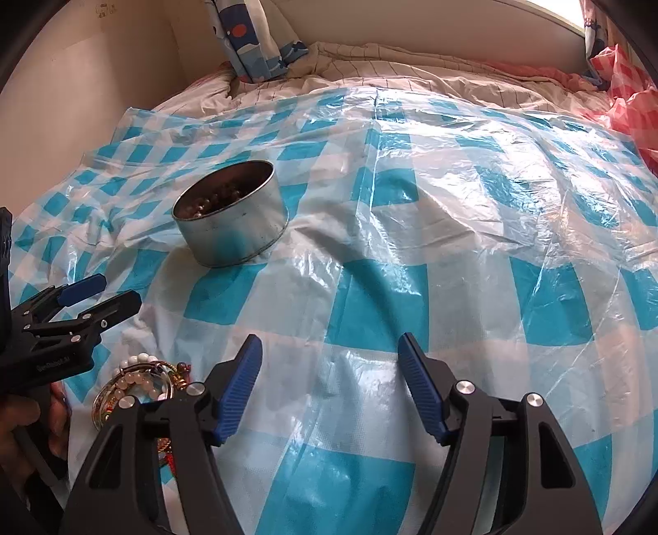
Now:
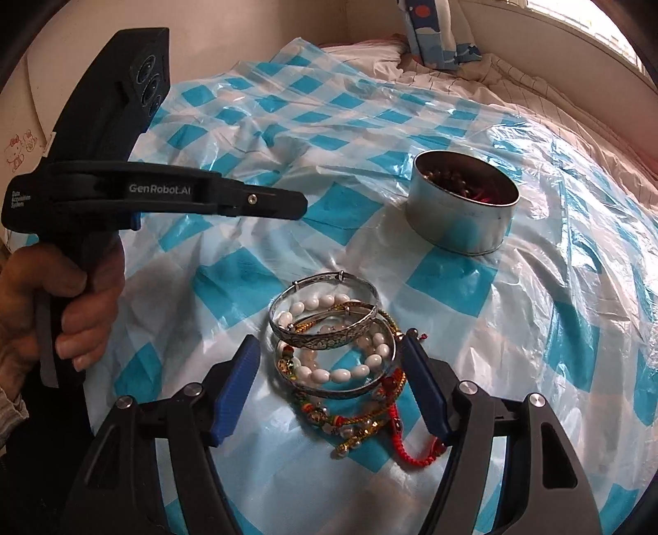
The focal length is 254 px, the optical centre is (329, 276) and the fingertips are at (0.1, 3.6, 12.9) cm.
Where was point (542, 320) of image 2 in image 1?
[321, 295]
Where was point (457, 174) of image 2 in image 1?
[233, 186]
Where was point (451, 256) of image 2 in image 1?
[225, 271]
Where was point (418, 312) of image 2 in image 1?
[192, 340]
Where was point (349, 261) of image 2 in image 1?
[147, 314]
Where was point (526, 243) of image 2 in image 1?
[311, 216]
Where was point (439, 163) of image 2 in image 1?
[213, 187]
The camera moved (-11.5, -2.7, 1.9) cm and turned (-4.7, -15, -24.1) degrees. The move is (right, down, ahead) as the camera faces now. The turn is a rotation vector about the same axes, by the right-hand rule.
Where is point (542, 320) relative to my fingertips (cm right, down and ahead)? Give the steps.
In image 1: (321, 295)
Lens distortion: too large to triangulate
Estimated depth ≈ 12.7 cm
Right of the camera ≈ 14.7 cm
Down from the camera ≈ 3.1 cm
Offset = (right, down, depth) − fingertips = (14.7, 3.1, 12.7) − (0.1, 3.6, 12.9) = (14.6, -0.5, -0.2) cm
Would closing now pinch that exact spot? no
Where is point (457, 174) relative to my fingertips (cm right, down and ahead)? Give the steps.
In image 1: (233, 186)
Lens distortion: too large to triangulate
Estimated depth ≈ 21.1 cm
Right of the camera ≈ 12.5 cm
Down from the camera ≈ -10.0 cm
Offset = (right, down, depth) − fingertips = (12.5, -10.0, 21.1) − (0.1, 3.6, 12.9) = (12.4, -13.6, 8.2) cm
Would closing now pinch that exact spot? no
